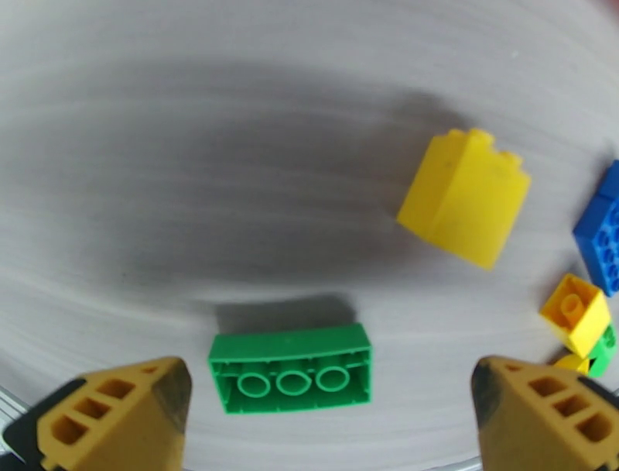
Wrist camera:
* **the square yellow lego at pixel (x=467, y=194) left or right of hand:** right
* **fingertip distance (the green brick at pixel (x=316, y=369)) (inches):** 1.1
* **the square yellow lego at pixel (x=467, y=194) ahead of fingertips along the gripper's pointing direction (inches):** 1.3
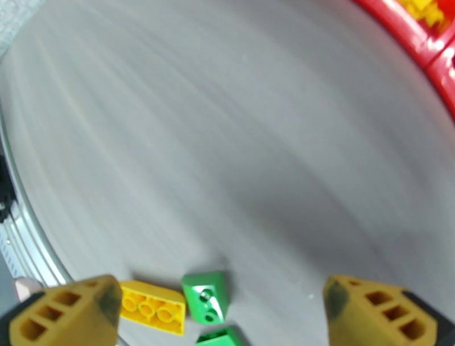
* **fingertip distance (the green lego at pixel (x=226, y=337)) (inches):** 3.8
